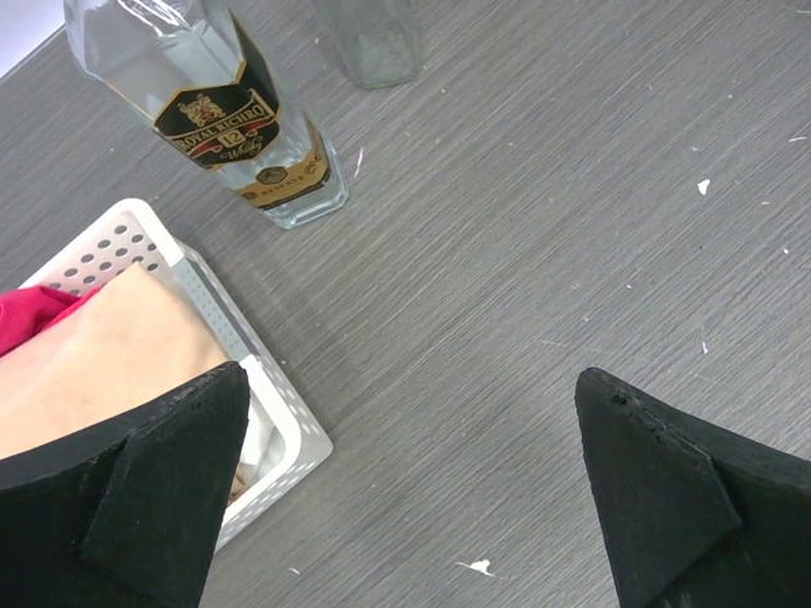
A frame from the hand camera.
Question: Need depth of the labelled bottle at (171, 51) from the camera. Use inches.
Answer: 9.3 inches.

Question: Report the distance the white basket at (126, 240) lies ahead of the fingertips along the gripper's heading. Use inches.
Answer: 7.5 inches.

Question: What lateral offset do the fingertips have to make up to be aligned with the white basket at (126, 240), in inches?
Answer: 7.7 inches left.

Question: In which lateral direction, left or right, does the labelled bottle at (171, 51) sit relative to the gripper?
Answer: Left.

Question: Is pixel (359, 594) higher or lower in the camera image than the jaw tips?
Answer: Lower.

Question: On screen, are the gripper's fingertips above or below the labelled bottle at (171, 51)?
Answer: Below.

